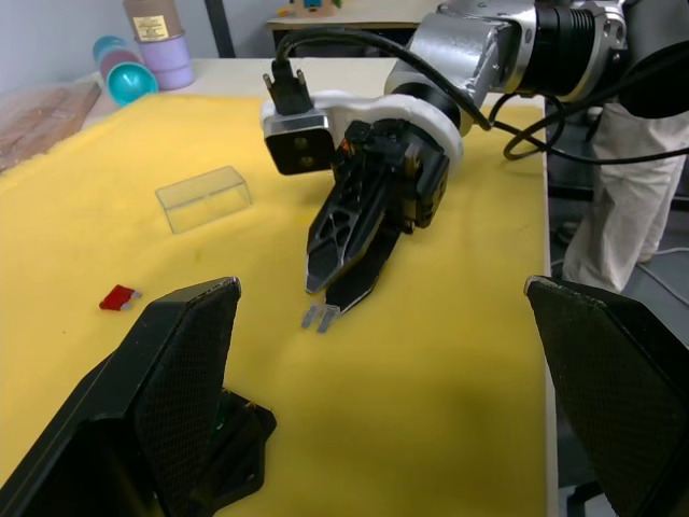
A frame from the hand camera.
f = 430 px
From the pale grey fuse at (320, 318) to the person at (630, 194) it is 100.1 cm.
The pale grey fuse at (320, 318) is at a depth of 23.5 cm.
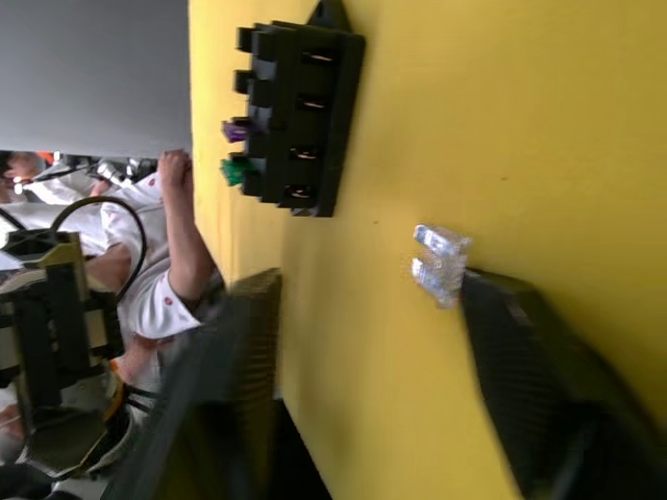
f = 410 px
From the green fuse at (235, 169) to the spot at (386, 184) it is 6.5 cm.
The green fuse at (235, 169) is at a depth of 16.0 cm.
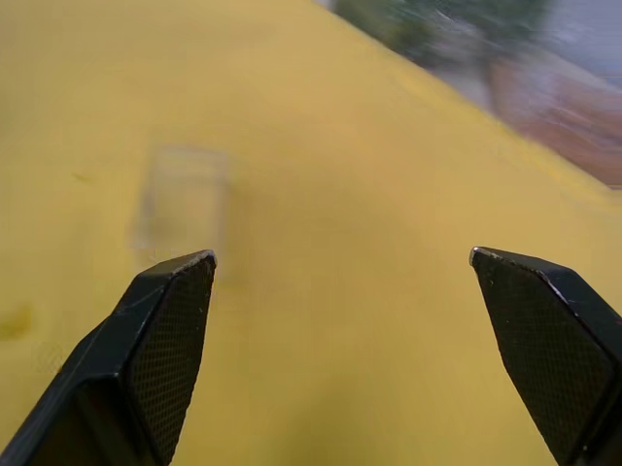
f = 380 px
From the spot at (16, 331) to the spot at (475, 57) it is 40.8 cm.
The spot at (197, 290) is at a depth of 8.9 cm.
